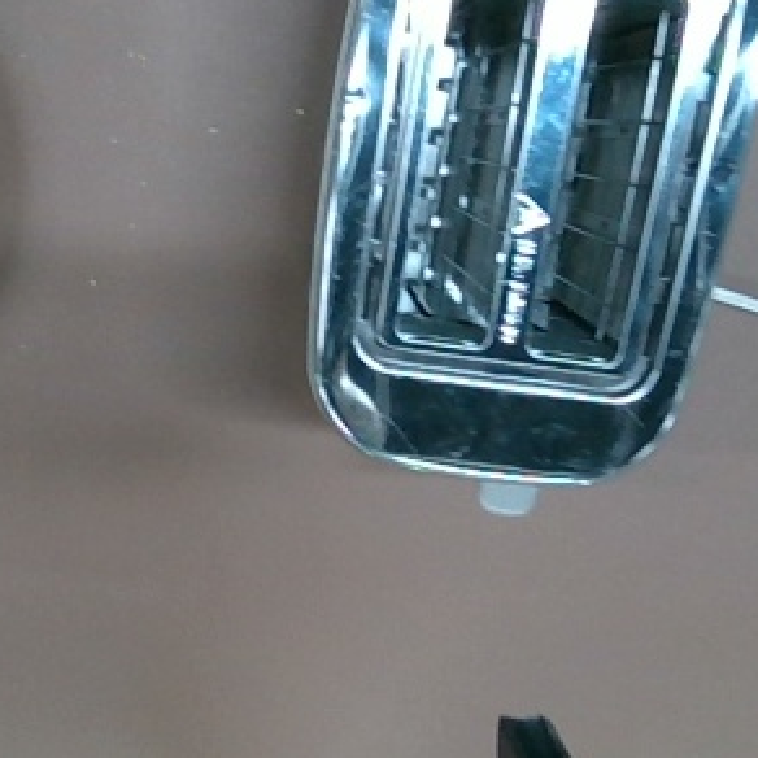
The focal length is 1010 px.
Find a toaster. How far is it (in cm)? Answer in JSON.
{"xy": [551, 237], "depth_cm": 38.5}
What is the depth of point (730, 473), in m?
0.59
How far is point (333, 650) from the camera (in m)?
0.62
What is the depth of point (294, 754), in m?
0.64
